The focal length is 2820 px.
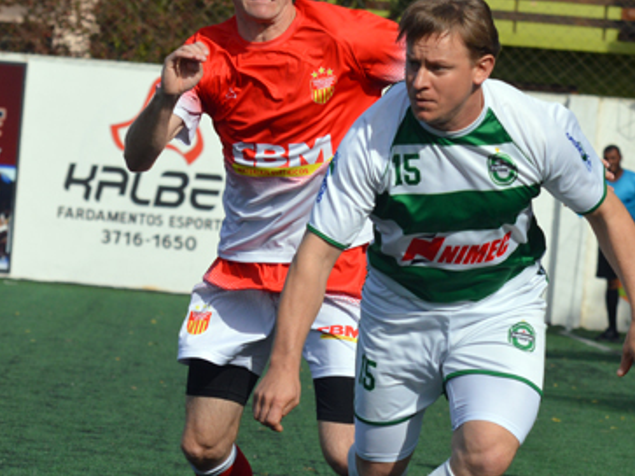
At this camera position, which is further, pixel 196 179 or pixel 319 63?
pixel 196 179

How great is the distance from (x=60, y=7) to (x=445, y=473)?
30.4 meters

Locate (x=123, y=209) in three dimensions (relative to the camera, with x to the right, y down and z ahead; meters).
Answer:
(-2.25, -0.33, 32.59)

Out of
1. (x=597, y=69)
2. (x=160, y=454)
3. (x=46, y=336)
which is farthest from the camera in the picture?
(x=597, y=69)

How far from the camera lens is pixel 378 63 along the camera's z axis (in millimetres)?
9038

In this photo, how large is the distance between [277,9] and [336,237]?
152 centimetres

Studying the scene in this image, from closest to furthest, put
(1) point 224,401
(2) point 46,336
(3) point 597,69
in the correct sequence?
(1) point 224,401 < (2) point 46,336 < (3) point 597,69

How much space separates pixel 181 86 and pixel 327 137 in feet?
3.85

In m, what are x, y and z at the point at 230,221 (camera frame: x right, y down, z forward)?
(-0.28, -0.05, 9.06)

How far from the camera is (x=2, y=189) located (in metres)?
32.3

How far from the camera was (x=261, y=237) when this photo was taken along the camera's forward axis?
8.88 meters

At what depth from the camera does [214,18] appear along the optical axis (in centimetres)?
3659

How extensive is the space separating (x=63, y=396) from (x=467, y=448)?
968cm

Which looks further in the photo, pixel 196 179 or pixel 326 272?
pixel 196 179

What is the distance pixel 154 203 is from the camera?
32.4 m

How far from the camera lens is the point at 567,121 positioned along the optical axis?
7.60 m

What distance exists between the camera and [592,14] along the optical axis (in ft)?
155

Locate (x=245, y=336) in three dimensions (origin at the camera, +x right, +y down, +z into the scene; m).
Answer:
(-0.22, 0.31, 8.74)

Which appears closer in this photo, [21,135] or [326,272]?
[326,272]

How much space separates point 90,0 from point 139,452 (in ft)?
79.3

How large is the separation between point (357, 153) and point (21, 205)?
25.4 m

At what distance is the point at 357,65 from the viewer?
8.99m

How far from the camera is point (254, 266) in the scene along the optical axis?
29.0ft
